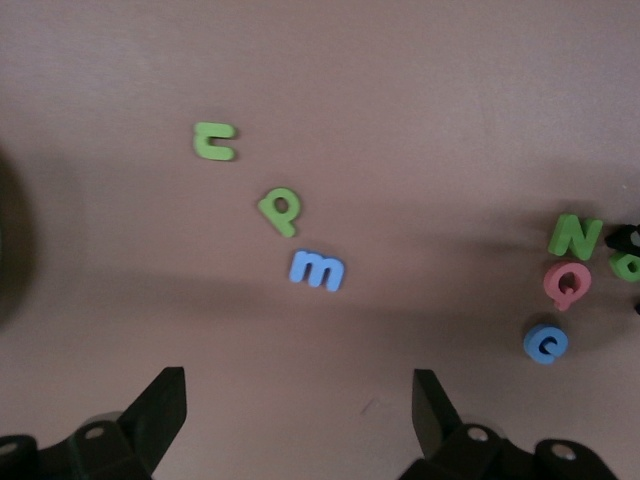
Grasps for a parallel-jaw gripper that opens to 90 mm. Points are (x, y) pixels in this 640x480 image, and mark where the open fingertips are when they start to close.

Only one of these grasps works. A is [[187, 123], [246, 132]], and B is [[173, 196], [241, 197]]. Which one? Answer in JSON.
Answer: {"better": "A", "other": "misses"}

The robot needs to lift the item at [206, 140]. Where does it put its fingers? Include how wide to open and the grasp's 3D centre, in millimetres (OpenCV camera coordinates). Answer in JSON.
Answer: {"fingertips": [[180, 140], [251, 144]], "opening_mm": 46, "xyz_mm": [-71, -67, 256]}

